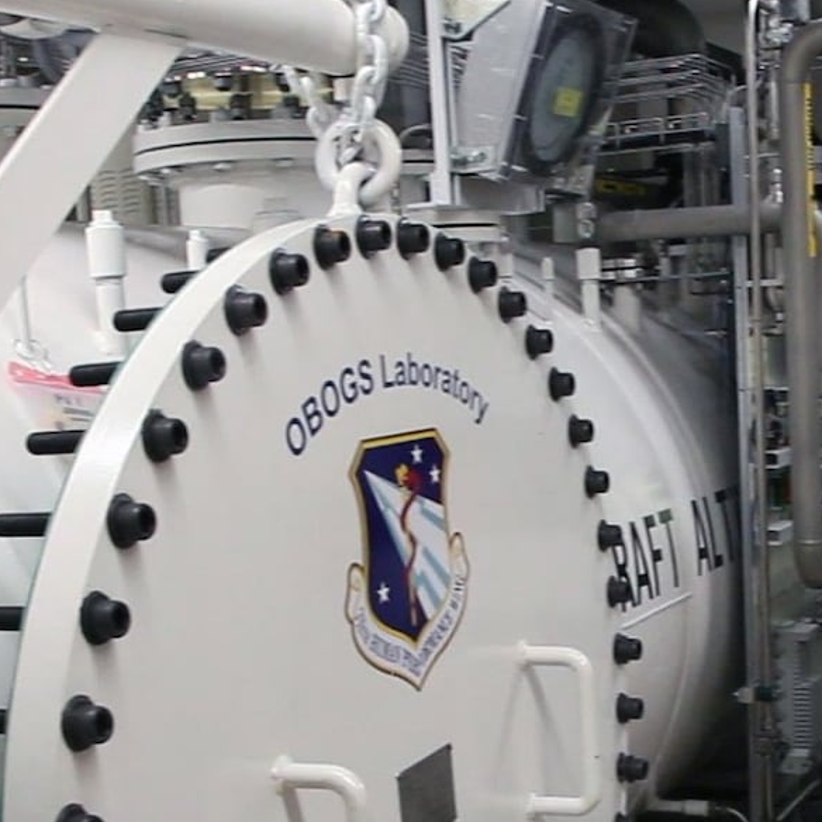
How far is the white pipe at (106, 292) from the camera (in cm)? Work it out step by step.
Opposite edges: (102, 210), (114, 357)
Real span ≈ 14.0 cm
Span in pixels = sqrt((114 - 102)^2 + (357 - 210)^2) = 147 px
Focal length ≈ 1840 px
Distance = focal length * real span / span in pixels = 1840 * 14.0 / 147 = 175.2 cm
